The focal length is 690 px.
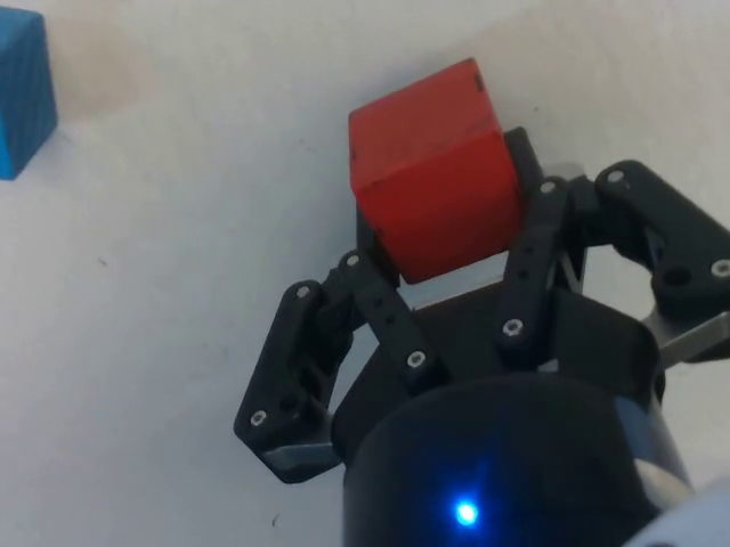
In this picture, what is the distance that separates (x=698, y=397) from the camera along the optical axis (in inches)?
16.19

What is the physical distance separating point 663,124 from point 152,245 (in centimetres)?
24.3

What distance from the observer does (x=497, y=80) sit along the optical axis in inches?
11.36

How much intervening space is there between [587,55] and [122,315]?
264 mm

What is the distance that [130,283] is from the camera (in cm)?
36.2

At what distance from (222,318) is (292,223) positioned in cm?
7.6

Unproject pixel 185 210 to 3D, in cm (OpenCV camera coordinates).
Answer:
(-8.7, -3.6, 33.2)

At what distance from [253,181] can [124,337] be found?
13.1 cm

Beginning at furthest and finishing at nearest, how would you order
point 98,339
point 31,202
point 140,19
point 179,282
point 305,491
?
point 305,491 → point 98,339 → point 179,282 → point 31,202 → point 140,19

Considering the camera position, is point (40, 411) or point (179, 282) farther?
point (40, 411)

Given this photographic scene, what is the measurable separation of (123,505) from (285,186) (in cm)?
29.7

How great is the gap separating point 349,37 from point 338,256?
0.110m

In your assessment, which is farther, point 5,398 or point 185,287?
point 5,398

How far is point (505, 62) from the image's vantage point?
11.16 inches

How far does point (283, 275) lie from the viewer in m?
0.356

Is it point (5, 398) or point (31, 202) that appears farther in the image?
point (5, 398)

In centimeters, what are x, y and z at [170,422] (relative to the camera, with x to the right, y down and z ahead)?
(-12.2, 8.5, 43.4)

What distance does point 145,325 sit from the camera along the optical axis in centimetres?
38.1

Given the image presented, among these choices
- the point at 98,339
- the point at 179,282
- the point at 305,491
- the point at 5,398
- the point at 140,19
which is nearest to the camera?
the point at 140,19

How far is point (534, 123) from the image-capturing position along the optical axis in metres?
0.301

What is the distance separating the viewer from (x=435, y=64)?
0.284m

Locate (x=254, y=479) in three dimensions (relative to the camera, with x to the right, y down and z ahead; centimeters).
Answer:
(-7.6, 13.1, 47.2)

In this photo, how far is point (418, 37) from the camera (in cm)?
27.7
